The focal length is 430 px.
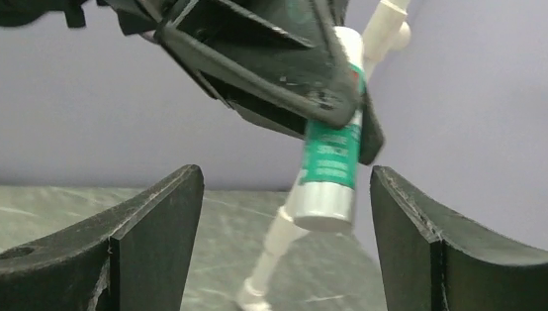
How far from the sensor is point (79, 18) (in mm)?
245

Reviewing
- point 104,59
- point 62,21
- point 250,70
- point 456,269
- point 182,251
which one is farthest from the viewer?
point 104,59

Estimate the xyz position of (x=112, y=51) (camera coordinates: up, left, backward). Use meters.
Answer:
(0.154, 0.239, -0.643)

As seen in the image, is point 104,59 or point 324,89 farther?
point 104,59

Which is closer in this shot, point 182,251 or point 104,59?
point 182,251

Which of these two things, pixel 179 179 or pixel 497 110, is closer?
pixel 179 179

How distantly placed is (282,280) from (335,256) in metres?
0.16

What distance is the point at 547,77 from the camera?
0.66m

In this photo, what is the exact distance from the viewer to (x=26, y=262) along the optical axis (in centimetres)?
7.4

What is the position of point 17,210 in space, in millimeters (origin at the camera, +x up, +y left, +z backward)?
(-78, 368, -648)

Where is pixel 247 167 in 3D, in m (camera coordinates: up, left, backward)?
(-0.025, 0.054, -0.924)

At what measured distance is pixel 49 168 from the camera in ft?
2.37

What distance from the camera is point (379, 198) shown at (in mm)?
128

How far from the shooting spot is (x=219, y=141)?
84.3 centimetres

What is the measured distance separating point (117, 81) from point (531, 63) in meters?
0.68

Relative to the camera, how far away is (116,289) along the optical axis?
86mm

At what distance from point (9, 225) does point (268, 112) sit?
0.58 meters

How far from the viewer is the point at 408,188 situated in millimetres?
116

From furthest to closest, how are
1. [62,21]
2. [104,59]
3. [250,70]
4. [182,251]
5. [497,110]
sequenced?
[497,110]
[104,59]
[62,21]
[250,70]
[182,251]

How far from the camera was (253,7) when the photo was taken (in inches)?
7.01

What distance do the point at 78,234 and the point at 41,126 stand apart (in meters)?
0.66

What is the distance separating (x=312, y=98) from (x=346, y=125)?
16 mm
